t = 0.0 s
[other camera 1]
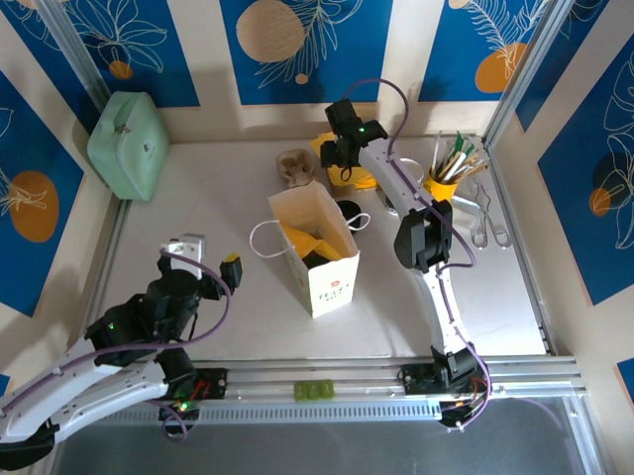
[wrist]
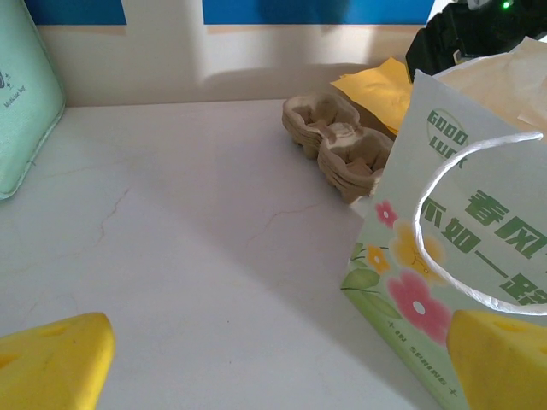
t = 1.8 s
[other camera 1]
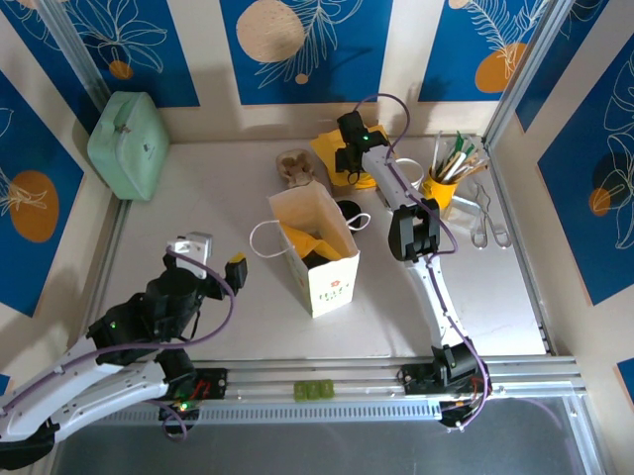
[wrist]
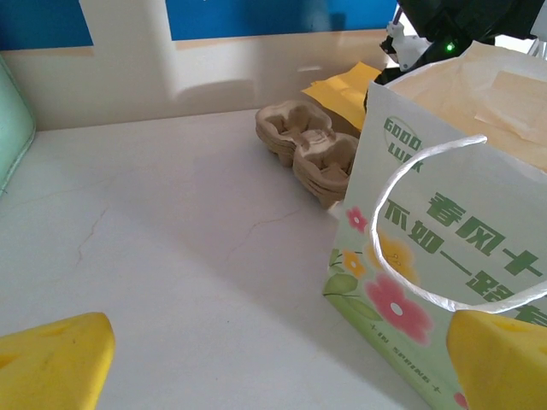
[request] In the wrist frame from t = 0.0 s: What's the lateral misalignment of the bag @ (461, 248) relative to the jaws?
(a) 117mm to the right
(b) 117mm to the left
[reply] (a) 117mm to the right
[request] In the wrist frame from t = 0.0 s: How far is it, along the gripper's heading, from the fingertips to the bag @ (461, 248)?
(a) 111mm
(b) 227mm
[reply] (a) 111mm
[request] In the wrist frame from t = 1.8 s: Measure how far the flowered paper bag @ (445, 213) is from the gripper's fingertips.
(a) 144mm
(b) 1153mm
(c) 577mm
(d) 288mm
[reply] (a) 144mm
